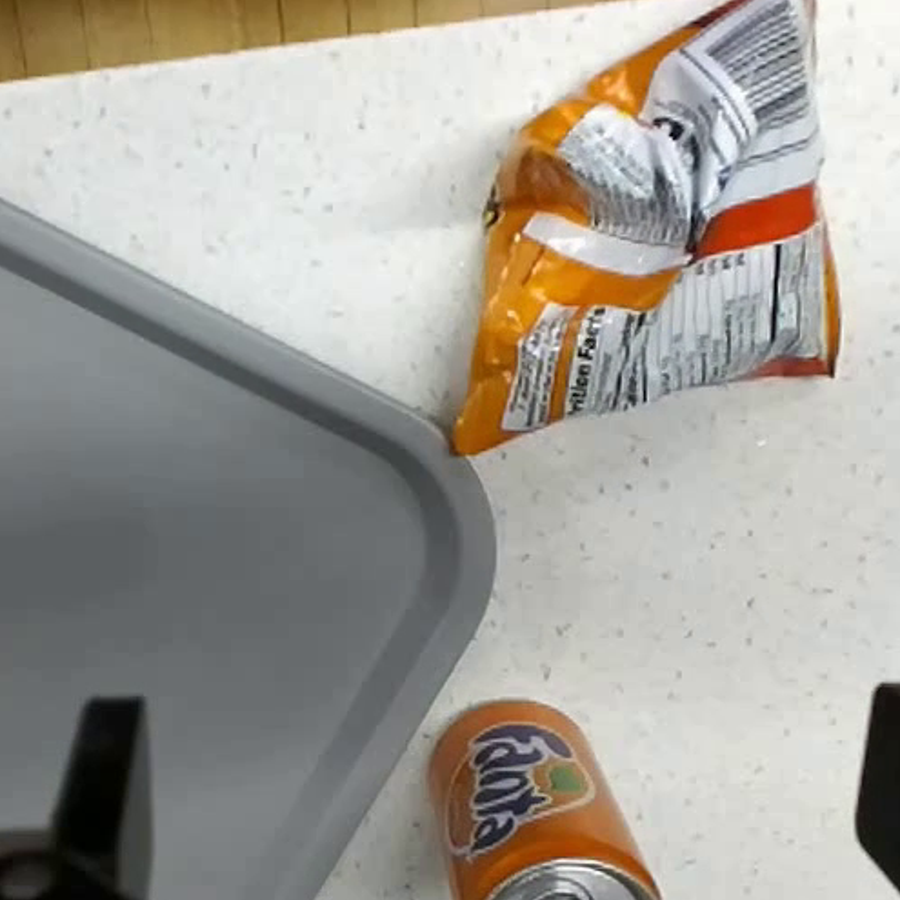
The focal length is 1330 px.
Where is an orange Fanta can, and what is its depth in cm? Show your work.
Pixel: (537, 810)
Opposite edges: (450, 877), (634, 841)
Apparent size = √((634 − 450)² + (877 − 841)²) = 187 px
Actual size ≈ 5.2 cm
Distance from the camera = focal length × actual size ÷ apparent size = 1330 × 5.2 ÷ 187 = 37.0 cm
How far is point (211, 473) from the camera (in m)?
0.43
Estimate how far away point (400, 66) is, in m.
0.39
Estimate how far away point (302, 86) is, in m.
0.39
